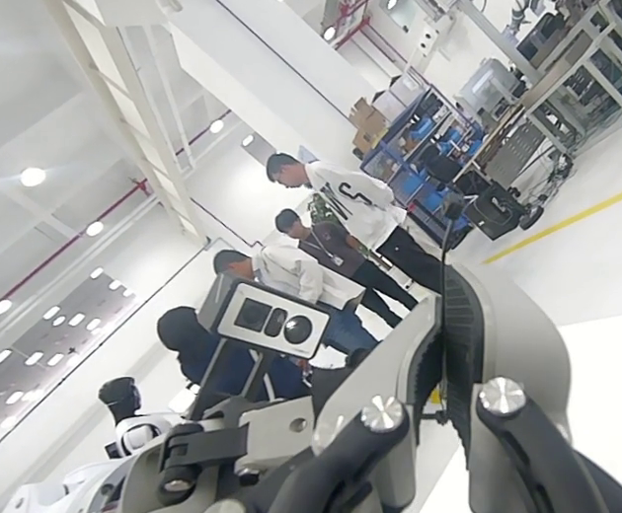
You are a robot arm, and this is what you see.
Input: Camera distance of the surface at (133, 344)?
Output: 694.1 cm
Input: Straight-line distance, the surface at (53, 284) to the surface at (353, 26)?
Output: 541.3 cm
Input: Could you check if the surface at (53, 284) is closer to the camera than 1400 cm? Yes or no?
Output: yes
